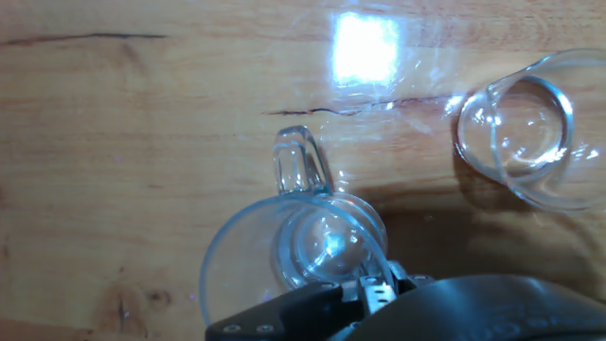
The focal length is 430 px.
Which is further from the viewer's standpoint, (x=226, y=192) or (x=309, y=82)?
(x=226, y=192)

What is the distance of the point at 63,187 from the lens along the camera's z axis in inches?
15.28

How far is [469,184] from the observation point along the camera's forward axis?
0.341 metres

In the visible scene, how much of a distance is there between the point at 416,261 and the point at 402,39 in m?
0.179

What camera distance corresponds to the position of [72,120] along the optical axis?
378mm

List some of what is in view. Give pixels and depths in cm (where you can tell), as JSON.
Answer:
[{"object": "small tumbler", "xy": [519, 125], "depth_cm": 32.9}, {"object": "mug", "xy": [284, 251]}]

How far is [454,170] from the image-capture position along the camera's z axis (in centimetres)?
34.1

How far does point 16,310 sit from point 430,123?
0.424 meters

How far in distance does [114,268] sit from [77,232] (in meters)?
0.047

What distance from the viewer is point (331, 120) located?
0.348m

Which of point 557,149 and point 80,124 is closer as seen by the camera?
point 557,149

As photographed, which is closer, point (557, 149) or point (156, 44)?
point (557, 149)

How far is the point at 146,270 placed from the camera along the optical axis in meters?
0.390

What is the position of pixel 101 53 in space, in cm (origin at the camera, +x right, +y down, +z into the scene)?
(-17.6, -10.1, 36.5)

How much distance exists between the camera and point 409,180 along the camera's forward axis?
0.347m

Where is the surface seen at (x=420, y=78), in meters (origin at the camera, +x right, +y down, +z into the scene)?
(0.087, -0.073, 0.334)

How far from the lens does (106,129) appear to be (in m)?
0.375

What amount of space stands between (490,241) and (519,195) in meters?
0.043
